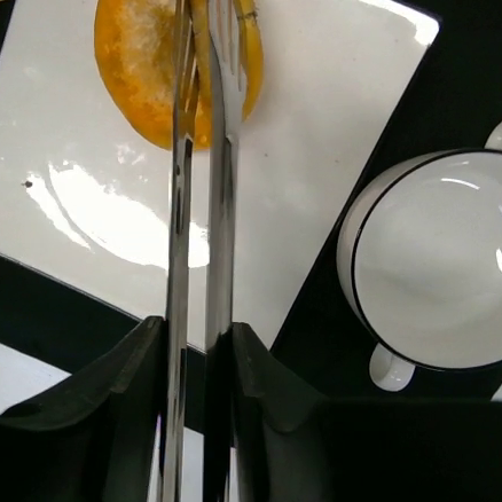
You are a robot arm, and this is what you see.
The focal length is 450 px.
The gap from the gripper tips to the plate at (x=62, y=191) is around 0.156 m.
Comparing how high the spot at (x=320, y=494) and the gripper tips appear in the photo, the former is lower.
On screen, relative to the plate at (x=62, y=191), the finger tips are lower.
